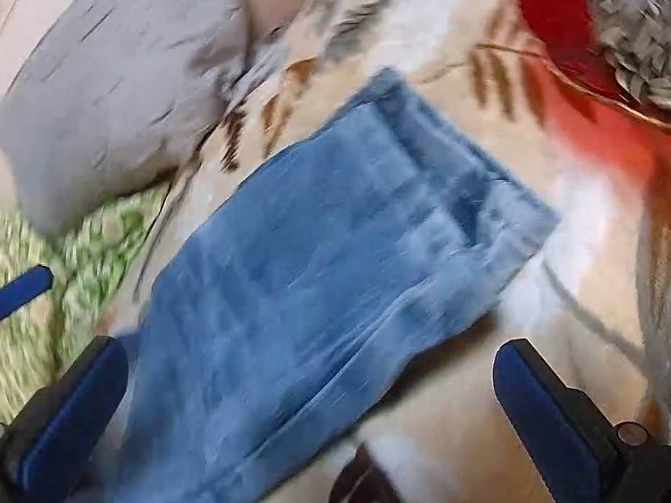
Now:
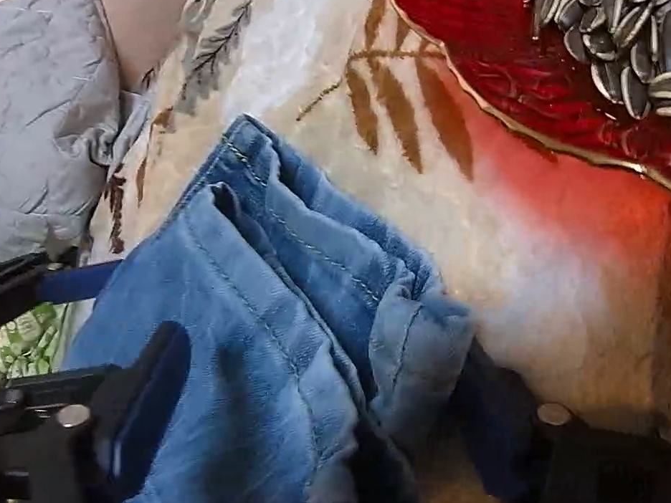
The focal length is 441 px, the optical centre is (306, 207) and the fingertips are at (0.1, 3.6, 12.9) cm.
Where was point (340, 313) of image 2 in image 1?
[446, 199]
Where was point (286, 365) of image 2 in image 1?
[409, 219]
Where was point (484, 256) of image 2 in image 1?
[546, 173]
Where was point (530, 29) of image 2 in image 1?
[589, 45]
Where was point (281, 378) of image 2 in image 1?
[404, 227]
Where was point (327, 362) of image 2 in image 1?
[442, 215]
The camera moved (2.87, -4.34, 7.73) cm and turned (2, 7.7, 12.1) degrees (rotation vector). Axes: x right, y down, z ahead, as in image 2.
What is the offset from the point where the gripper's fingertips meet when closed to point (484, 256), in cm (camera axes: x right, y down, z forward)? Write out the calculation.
Same point in image 1: (546, 173)
Lens distortion: too large to triangulate
Depth: about 11.6 cm
Right of the camera: about 5.0 cm
Down from the camera: about 1.4 cm
Offset = (right, down, depth) - fingertips = (5.0, 1.4, 11.6) - (0.1, 3.6, 12.9) = (4.9, -2.2, -1.3) cm
Between the fingers? no
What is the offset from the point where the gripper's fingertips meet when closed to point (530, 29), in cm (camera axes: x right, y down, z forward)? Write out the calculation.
Same point in image 1: (589, 45)
Lens distortion: too large to triangulate
Depth: about 11.0 cm
Right of the camera: about 6.6 cm
Down from the camera: about -5.2 cm
Offset = (right, down, depth) - fingertips = (6.6, -5.2, 11.0) - (0.1, 3.6, 12.9) = (6.5, -8.8, -1.9) cm
Between the fingers? no
